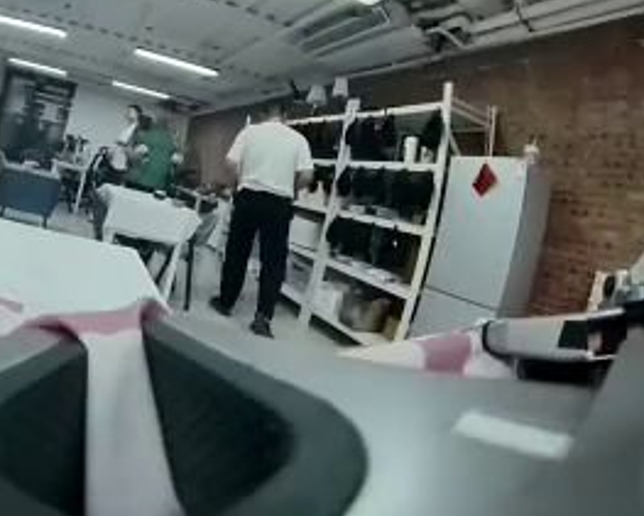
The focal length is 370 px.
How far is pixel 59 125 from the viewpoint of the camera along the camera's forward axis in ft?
13.925

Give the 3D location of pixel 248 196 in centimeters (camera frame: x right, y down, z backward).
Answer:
(-51.5, -43.7, -274.0)

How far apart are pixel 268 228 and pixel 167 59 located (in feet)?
10.478

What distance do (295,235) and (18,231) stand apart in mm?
3144

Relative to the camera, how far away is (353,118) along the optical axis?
3389mm

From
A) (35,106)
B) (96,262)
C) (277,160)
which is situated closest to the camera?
(96,262)

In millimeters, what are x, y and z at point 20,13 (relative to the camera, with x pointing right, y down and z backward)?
(-3673, -3152, -2952)

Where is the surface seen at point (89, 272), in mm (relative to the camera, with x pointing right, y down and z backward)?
(-526, 64, -775)

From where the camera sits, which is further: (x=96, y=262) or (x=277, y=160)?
(x=277, y=160)

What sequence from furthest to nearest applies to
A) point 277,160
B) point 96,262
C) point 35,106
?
point 35,106 > point 277,160 > point 96,262

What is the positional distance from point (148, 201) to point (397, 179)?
74.23 inches

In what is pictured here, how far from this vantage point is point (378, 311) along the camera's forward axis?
3264mm

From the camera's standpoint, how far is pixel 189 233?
254.8cm

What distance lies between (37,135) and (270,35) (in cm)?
375.1

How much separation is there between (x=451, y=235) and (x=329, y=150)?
1546mm

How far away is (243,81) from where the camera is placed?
5215mm

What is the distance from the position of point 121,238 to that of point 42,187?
152.5cm

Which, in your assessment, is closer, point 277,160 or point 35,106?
point 277,160

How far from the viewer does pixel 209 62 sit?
4.731m

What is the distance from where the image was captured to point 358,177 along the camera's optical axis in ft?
10.922

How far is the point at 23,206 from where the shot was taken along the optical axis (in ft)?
9.555

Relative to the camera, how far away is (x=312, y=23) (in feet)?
11.871
